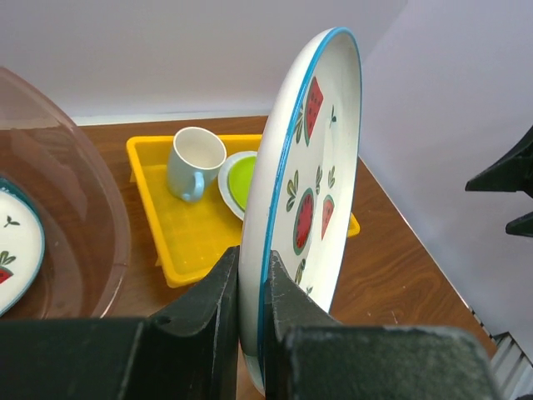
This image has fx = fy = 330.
Do you know how wide the teal mug at x=196, y=157 is? -> 0.075 m
From the image, estimate how long the teal mug at x=196, y=157 really is. -> 0.117 m
What is the depth value of the teal mug at x=196, y=157? -> 0.507 m
